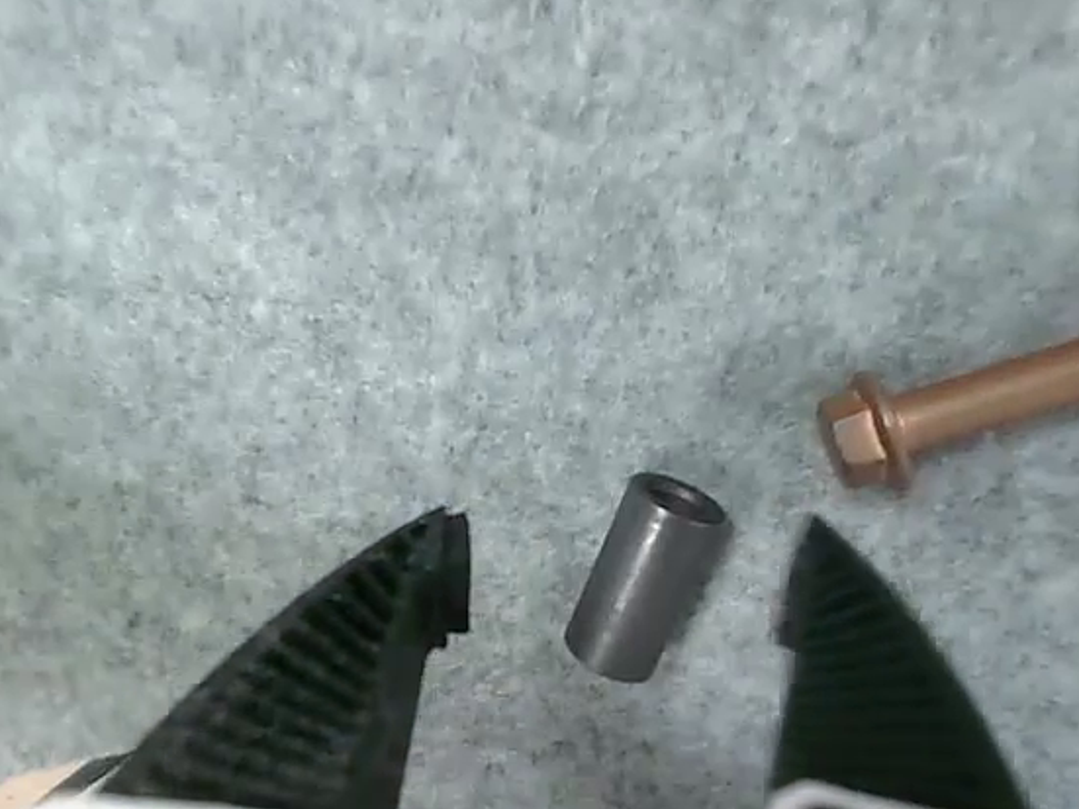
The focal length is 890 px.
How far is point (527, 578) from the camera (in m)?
0.172
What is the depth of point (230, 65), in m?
0.154
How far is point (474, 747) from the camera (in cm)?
18.4
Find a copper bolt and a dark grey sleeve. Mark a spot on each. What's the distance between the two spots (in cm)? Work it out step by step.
Copper bolt: pixel (984, 398), depth ≈ 13.8 cm
Dark grey sleeve: pixel (647, 574), depth ≈ 15.1 cm
Gap across the image ≈ 5.8 cm
Depth gap = 15.1 − 13.8 = 1.3 cm
Distance = √(gap across the image² + depth gap²) = √(5.8² + 1.3²) = 5.9 cm
